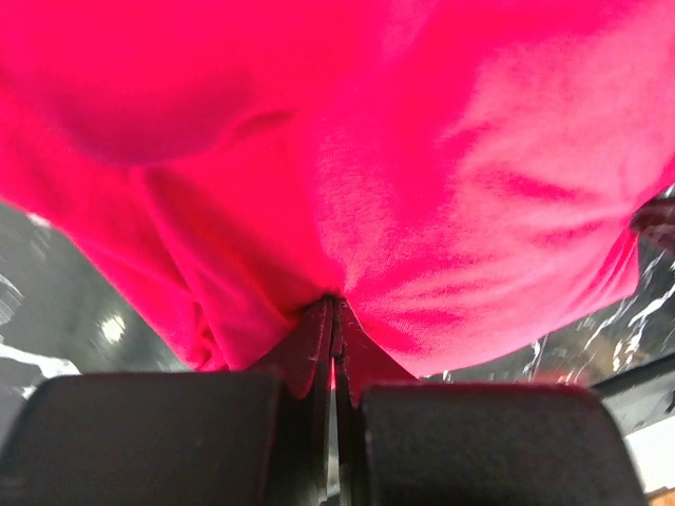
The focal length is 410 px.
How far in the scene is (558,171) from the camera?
14.5 centimetres

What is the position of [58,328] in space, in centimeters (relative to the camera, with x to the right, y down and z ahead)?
(-9.1, 2.3, 13.1)

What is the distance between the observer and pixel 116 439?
3.0 cm

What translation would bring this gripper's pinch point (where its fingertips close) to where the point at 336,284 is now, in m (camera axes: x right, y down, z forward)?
(0.001, -0.010, -0.012)

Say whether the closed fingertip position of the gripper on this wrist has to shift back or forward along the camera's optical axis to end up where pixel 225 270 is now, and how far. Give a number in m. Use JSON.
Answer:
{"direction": "back", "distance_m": 0.027}

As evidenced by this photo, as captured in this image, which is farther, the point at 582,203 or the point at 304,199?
the point at 582,203

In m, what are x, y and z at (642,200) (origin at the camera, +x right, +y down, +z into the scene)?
(0.124, -0.023, 0.166)

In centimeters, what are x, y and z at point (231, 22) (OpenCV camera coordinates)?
(-2.5, -5.5, 9.6)

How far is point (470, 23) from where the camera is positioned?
0.375 ft

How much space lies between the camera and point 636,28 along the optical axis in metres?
0.126

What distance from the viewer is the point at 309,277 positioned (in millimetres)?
133

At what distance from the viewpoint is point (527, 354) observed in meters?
0.240

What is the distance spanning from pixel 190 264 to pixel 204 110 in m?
0.043

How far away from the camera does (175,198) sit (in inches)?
4.42

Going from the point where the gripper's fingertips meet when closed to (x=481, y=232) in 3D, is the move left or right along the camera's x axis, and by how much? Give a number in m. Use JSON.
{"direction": "right", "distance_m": 0.053}

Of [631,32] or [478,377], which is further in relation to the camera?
[478,377]

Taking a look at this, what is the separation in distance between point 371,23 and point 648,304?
244 mm

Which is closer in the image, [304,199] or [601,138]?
[304,199]

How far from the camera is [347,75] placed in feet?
0.361

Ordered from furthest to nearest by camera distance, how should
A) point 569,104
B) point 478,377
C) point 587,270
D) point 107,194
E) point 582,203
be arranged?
point 478,377 > point 587,270 > point 582,203 > point 569,104 > point 107,194

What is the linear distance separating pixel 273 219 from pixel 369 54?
52 mm

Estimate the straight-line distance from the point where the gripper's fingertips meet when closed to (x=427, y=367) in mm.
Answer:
56

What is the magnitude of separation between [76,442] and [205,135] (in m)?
0.090

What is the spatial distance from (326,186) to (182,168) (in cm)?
4.0

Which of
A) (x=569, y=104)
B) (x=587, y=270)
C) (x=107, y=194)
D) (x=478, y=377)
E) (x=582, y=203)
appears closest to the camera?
(x=107, y=194)

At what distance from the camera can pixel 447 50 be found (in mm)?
116
